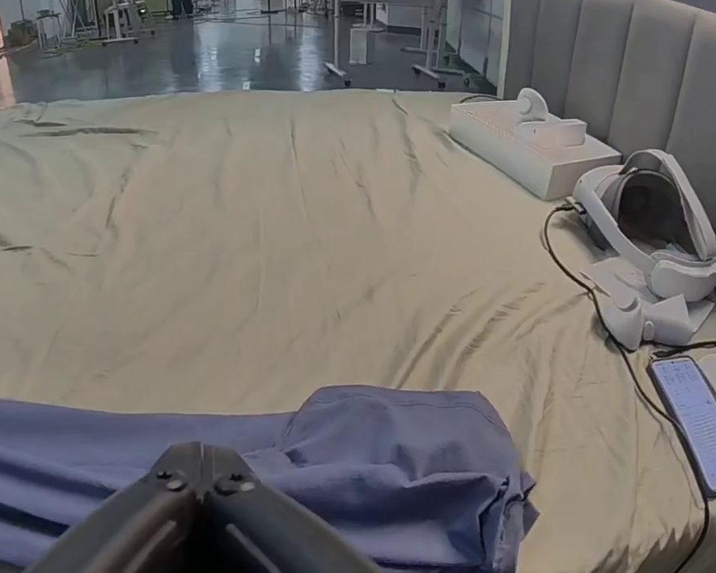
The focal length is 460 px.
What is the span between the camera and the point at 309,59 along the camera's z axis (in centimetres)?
382.0

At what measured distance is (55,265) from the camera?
44.7cm

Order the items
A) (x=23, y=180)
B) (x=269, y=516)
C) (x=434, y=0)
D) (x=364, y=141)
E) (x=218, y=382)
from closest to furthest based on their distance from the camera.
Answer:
(x=269, y=516) < (x=218, y=382) < (x=23, y=180) < (x=364, y=141) < (x=434, y=0)

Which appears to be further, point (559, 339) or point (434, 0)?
point (434, 0)

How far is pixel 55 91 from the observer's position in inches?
117.26

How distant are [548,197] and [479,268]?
267 mm

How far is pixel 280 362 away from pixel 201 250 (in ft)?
0.634

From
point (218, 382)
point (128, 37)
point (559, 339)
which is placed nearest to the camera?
point (218, 382)

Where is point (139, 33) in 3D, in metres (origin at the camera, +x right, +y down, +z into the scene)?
(-2.659, -3.367, 4.950)

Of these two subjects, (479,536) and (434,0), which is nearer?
(479,536)

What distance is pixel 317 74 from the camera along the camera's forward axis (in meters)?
3.359

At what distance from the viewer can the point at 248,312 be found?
0.440 metres

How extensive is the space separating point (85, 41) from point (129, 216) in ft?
20.119

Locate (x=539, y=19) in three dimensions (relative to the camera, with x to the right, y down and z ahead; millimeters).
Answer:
(479, -599, 956)

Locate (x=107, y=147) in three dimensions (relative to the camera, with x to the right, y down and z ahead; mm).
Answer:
(-449, -259, 729)

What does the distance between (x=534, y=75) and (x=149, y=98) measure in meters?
0.967

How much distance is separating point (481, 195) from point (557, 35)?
52.4 centimetres

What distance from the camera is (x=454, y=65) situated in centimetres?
390.4

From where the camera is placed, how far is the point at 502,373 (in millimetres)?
426

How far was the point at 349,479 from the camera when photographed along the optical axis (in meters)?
0.256

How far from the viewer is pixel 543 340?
0.469 m

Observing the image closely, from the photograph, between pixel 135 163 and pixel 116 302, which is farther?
pixel 135 163

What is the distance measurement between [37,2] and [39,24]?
491 mm
